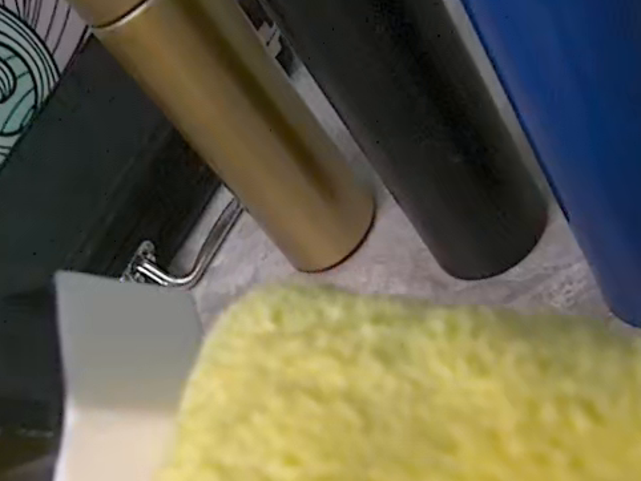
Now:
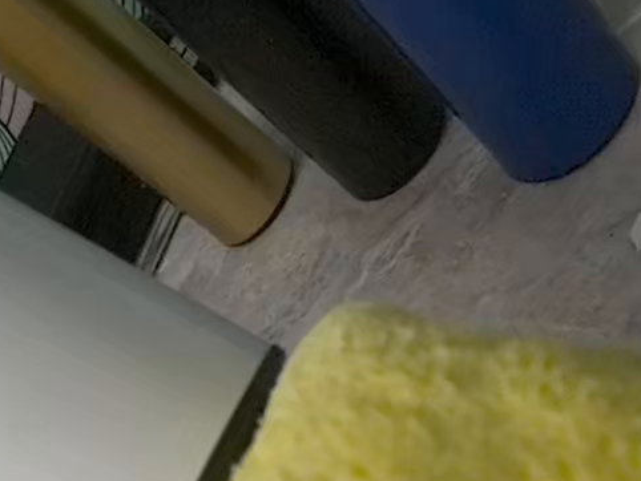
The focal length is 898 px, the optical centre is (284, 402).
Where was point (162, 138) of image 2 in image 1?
[266, 162]
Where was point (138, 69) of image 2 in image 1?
[264, 103]
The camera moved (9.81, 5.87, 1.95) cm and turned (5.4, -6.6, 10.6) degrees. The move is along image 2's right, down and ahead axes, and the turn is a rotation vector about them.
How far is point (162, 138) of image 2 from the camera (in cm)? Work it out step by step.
In image 1: (266, 162)
Lens distortion: small, but non-square pixels can throw off triangulation
Depth by eye ≈ 48.7 cm
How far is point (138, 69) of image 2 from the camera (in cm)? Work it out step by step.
In image 1: (264, 103)
Lens distortion: small, but non-square pixels can throw off triangulation
Depth by eye ≈ 46.8 cm
